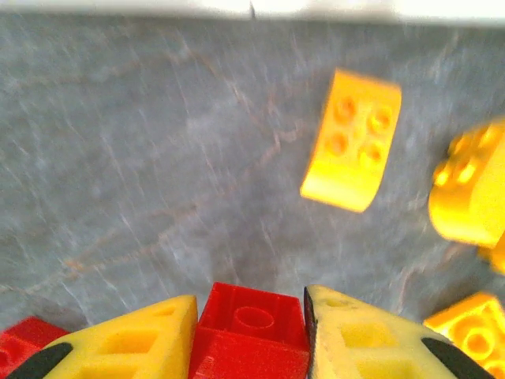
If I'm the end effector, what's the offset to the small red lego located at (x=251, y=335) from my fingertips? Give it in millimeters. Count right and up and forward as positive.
(0, -2, -9)
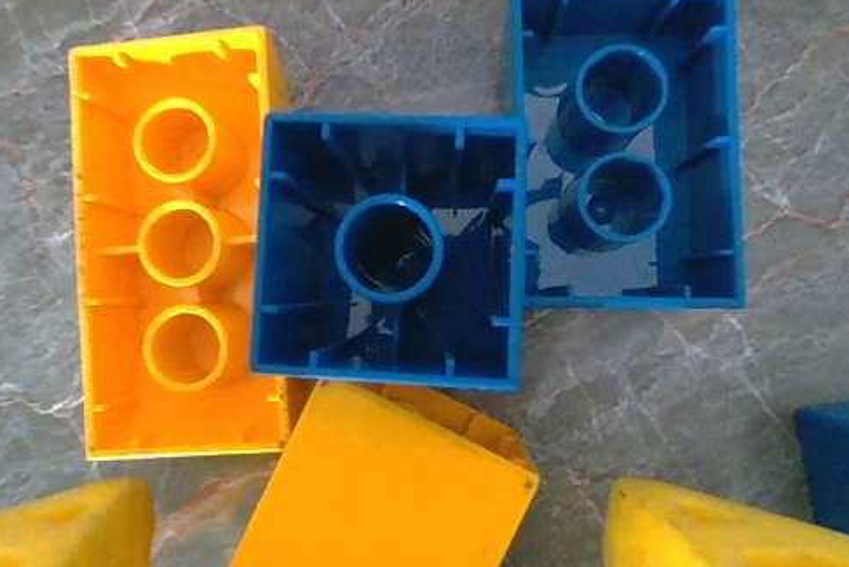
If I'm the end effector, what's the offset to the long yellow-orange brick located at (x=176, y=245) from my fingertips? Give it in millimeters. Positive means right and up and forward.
(-33, 26, 32)
